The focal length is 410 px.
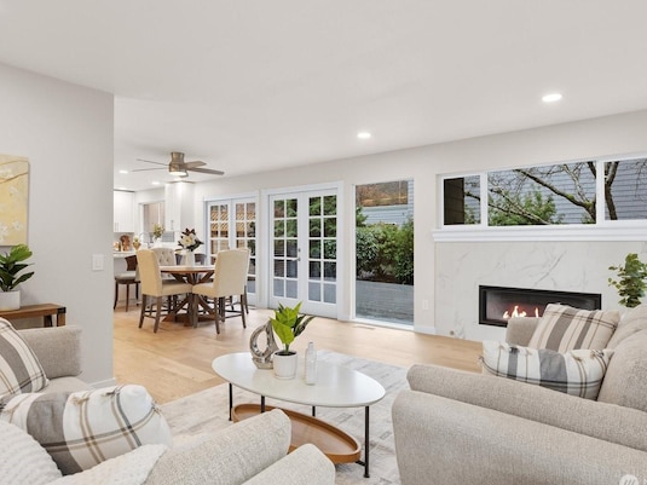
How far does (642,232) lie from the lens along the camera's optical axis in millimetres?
3631

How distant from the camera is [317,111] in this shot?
3752mm

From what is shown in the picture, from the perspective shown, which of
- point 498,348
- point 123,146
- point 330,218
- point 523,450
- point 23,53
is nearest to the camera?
point 523,450

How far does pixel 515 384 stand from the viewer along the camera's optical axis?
1.21 metres

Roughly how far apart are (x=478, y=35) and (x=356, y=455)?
7.86 ft

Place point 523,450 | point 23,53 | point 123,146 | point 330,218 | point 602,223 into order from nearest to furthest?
1. point 523,450
2. point 23,53
3. point 602,223
4. point 123,146
5. point 330,218

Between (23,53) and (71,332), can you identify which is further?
(23,53)

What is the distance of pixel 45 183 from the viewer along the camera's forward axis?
296 cm

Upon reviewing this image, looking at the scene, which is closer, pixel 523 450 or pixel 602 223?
pixel 523 450

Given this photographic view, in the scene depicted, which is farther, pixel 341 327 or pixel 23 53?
pixel 341 327

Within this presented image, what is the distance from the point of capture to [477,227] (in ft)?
15.4

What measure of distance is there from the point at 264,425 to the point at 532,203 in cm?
432

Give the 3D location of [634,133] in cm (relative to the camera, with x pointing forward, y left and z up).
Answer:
(369, -284, 99)

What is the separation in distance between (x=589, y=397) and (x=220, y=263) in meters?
4.40

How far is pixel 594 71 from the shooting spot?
2847 mm

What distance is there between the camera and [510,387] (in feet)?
3.95

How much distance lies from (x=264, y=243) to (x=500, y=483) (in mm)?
6152

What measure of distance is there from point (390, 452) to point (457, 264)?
2990 mm

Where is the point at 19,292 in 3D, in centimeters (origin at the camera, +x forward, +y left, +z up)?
(279, 207, -34)

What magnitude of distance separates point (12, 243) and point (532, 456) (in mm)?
3236

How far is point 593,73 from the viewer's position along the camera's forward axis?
2.87 meters

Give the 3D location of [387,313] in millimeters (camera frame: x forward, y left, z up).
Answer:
(5936, -940, -1050)

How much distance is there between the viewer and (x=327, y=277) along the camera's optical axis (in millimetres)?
6152
